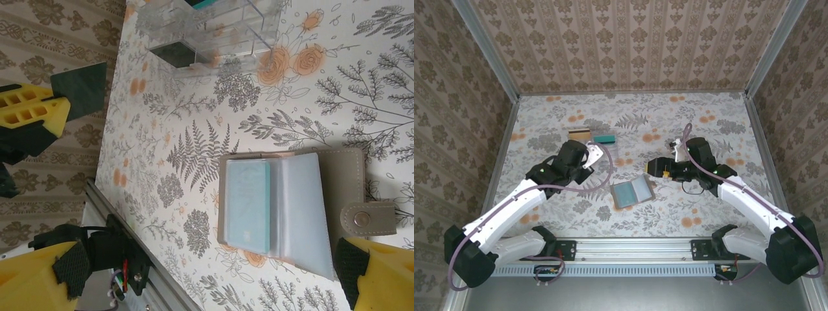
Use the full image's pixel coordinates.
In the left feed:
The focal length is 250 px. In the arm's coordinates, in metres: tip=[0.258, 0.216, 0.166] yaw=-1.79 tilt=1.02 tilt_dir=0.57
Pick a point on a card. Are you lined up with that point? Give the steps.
Card: pixel (81, 89)
Going straight down, the gripper lands at: (342, 229)
Gap right in the image ≈ -0.191 m
Gap up in the image ≈ 0.138 m
Image right, in the arm's axes = (cos(yaw), sin(yaw)) = (cos(-1.79), sin(-1.79)) = (-0.217, -0.976)
Image up, in the arm's axes = (-sin(yaw), cos(yaw)) = (0.976, -0.217)
Move = gap right · image right + gap up · image up = -0.191 · (-0.217, -0.976) + 0.138 · (0.976, -0.217) = (0.176, 0.156) m
Target = tip + move = (0.258, 0.216) + (0.176, 0.156) = (0.434, 0.372) m
Length of the move = √(0.176² + 0.156²) = 0.235 m
Lined up (within 0.02 m)? 0.235 ≥ 0.02, so no
